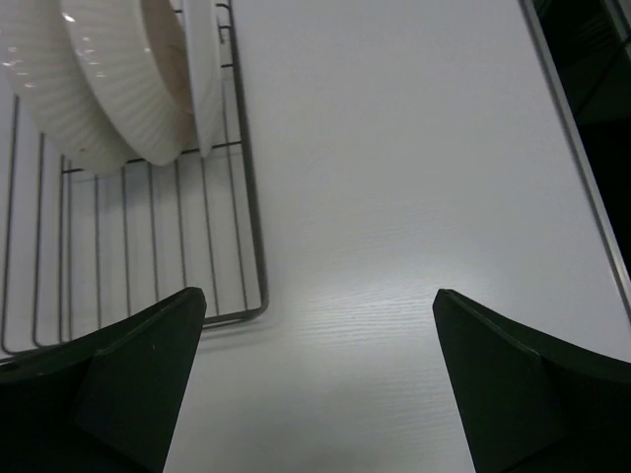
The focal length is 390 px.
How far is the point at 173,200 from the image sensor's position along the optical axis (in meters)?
0.435

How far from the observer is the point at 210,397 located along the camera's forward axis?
1.243 ft

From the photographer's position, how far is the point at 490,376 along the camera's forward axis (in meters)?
0.100

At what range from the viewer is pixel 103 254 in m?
0.420

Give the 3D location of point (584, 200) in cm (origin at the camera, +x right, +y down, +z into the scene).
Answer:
(29.3, -4.6, 43.0)

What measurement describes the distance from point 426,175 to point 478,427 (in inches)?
14.24

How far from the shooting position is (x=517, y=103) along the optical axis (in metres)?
0.465

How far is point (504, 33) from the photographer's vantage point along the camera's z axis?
1.620 ft

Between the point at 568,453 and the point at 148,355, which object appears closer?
the point at 568,453

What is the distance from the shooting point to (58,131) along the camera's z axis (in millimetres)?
304

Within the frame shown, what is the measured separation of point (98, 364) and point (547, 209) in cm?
46.0

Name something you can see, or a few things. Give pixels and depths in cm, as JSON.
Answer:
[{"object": "rack", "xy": [254, 227], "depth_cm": 42.4}, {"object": "pale plate undersides", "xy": [108, 80], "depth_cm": 28.9}]

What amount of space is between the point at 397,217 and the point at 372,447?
0.233 metres

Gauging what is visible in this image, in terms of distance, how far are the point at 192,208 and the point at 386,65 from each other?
29.4 centimetres

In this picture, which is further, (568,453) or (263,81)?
(263,81)

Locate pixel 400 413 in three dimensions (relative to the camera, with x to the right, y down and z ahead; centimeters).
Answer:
(7.5, 16.6, 37.2)

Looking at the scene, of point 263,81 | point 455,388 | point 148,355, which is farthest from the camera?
point 263,81

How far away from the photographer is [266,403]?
1.236ft
